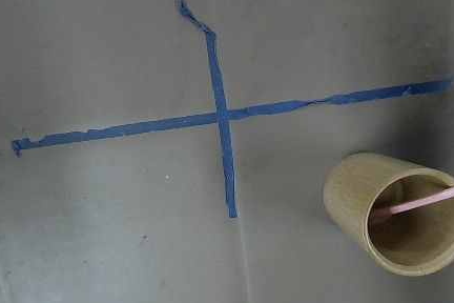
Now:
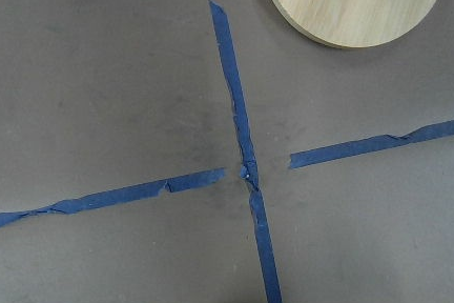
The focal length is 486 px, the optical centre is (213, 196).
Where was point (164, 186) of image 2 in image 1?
[407, 90]
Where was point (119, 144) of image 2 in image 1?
[380, 57]
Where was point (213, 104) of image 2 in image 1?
[451, 32]
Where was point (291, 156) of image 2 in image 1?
out of view
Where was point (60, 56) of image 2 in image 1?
out of view
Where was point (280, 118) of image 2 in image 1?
out of view
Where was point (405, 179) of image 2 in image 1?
out of view
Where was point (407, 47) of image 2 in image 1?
out of view
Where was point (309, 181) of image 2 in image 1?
out of view
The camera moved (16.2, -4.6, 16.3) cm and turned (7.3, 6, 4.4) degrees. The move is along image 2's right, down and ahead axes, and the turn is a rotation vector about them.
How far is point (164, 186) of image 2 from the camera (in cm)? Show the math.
In image 1: (407, 90)
Lens distortion: small
Without the rotation = (407, 90) rotated by (-7.3, -6, -4.4) degrees = (341, 144)
Disparity in x = 341 - 164 = 177 px
Pixels from centre = 341 - 213 = 128 px
Depth = (focal length * move right - pixels from centre * move ahead) / disparity = (486 * 16.2 - 128 * 16.3) / 177 = (7873.2 - 2086.4) / 177 = 5786.8 / 177 = 32.7 cm
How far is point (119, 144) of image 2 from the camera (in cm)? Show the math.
In image 1: (380, 57)
Lens distortion: small
Without the rotation = (380, 57) rotated by (-7.3, -6, -4.4) degrees = (313, 115)
Disparity in x = 313 - 119 = 194 px
Pixels from centre = 313 - 213 = 100 px
Depth = (focal length * move right - pixels from centre * move ahead) / disparity = (486 * 16.2 - 100 * 16.3) / 194 = (7873.2 - 1630) / 194 = 6243.2 / 194 = 32.2 cm
